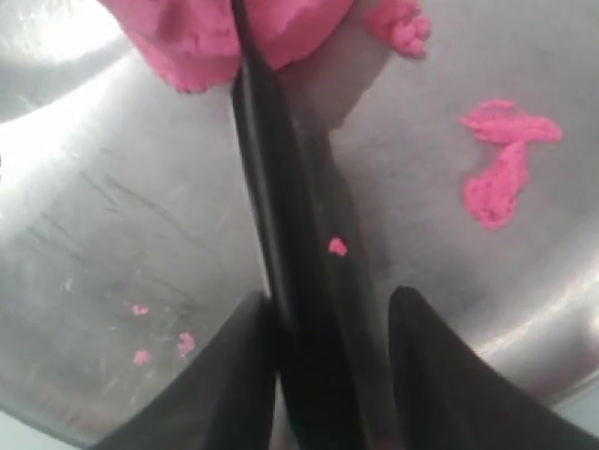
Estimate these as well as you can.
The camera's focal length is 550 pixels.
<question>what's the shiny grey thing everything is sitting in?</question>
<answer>it looks like a round metal bowl or pan.</answer>
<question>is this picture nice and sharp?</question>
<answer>no, it's rather soft and blurry, especially on the dark shapes near the bottom edge.</answer>
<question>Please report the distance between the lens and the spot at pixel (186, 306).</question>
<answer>It's 0.132 m away.</answer>
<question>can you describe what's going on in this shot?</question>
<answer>a long black utensil or handle lies in a shiny metal bowl, with a bright pink, dough-like lump at the top and smaller pink bits scattered around. two dark gripper fingers reach in from the bottom, on either side of the black handle.</answer>
